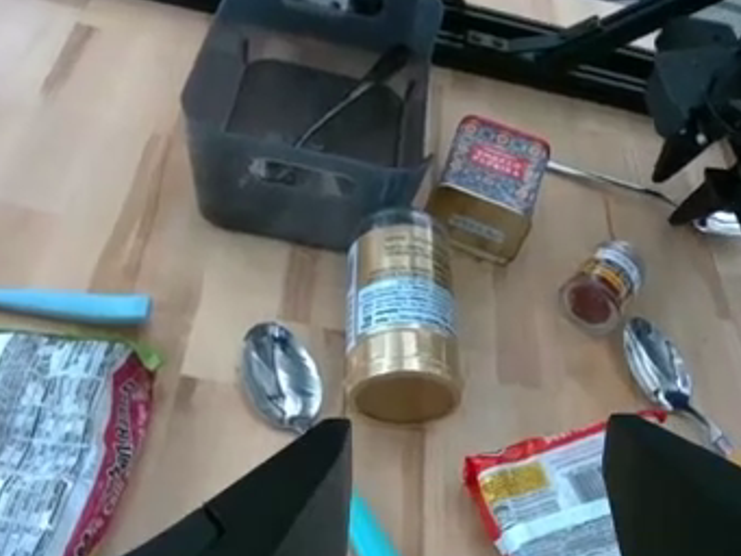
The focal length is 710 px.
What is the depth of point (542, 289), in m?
0.467
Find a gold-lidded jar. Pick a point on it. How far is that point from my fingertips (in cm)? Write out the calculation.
Where the fingertips would meet: pixel (482, 444), depth: about 11.0 cm
Gold-lidded jar: pixel (403, 383), depth: about 34.4 cm
Ahead = object depth - fingertip depth = 34.4 - 11.0 = 23.4 cm
Right of the fingertips: about -1.7 cm
Down from the fingertips: about 1.1 cm
Straight-line distance = sqrt(ahead^2 + right^2 + down^2) = sqrt(23.4^2 + (-1.7)^2 + 1.1^2) = 23.5 cm
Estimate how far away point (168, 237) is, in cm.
41.6
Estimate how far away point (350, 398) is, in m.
0.360
